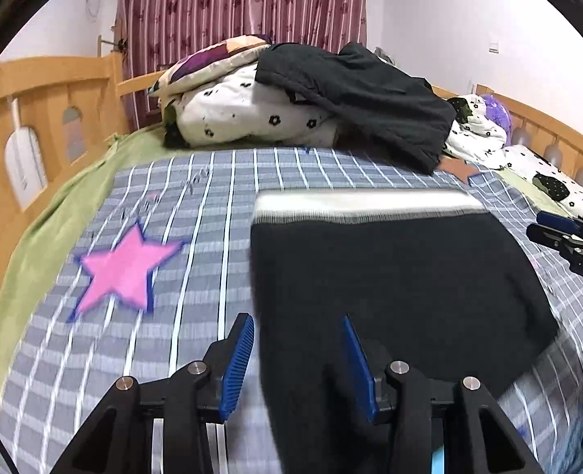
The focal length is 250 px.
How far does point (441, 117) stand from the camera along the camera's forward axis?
19.95 inches

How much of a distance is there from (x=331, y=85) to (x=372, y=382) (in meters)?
0.55

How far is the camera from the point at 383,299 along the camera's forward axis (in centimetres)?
18.0

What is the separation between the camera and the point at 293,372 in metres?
0.14

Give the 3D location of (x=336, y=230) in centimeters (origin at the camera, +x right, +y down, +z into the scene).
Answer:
(4.3, -0.6, 24.1)

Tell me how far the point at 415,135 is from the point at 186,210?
0.50 meters

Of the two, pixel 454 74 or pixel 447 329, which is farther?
pixel 454 74

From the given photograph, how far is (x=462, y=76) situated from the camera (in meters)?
1.22

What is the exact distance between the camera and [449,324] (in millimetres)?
158

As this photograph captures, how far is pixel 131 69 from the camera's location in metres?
1.50

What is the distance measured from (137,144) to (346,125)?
67.5 cm

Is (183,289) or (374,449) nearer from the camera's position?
(374,449)

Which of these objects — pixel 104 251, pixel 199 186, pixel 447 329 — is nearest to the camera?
pixel 447 329

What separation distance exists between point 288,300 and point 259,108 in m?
0.49

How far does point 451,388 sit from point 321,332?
0.346 ft

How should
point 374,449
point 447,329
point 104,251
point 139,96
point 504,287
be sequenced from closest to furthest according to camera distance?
point 374,449 → point 447,329 → point 504,287 → point 104,251 → point 139,96

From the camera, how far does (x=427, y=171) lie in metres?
0.51

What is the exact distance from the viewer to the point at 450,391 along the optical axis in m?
0.06

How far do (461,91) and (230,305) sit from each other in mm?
2008

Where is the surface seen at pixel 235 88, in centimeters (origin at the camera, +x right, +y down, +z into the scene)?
(-13.5, -36.0, 52.0)

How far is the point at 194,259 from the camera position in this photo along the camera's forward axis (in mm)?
269

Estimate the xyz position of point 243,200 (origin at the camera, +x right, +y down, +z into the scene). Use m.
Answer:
(-0.073, -0.055, 0.376)

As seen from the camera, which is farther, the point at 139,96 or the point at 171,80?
the point at 139,96
